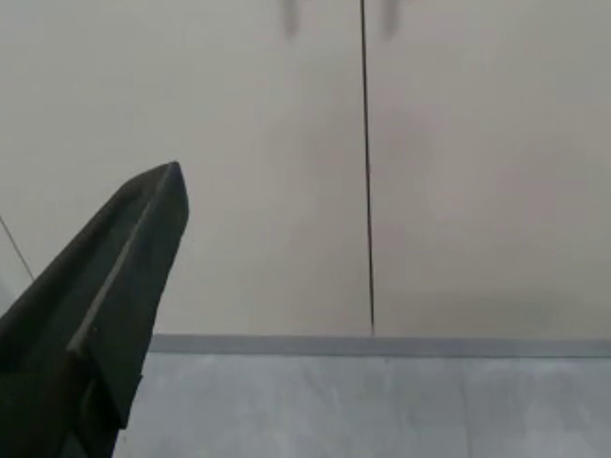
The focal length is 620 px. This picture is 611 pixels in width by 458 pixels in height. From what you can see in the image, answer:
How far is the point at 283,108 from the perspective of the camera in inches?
22.03

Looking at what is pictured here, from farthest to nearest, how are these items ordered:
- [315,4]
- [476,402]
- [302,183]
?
[476,402] > [302,183] > [315,4]

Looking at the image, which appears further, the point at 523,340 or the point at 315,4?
the point at 523,340

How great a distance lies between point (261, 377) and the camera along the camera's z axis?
859 mm

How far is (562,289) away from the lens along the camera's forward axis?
0.695 m

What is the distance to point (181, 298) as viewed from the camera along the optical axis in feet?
2.465

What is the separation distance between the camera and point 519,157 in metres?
0.574

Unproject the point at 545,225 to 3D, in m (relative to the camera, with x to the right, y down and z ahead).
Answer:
(0.254, -0.004, 0.630)

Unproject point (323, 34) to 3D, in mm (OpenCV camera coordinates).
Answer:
(15, -161, 507)

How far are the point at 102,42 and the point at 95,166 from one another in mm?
138

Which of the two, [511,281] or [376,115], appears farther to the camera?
[511,281]

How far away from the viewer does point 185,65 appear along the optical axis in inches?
21.28

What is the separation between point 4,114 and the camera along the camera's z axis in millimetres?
594

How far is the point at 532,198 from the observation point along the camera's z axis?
0.608 metres

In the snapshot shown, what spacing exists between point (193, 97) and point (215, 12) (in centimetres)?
8.6

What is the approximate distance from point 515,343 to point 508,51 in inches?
17.91

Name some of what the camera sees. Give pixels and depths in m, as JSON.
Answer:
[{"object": "double cabinet doors", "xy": [366, 87], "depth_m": 0.538}]

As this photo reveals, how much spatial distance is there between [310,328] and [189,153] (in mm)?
280
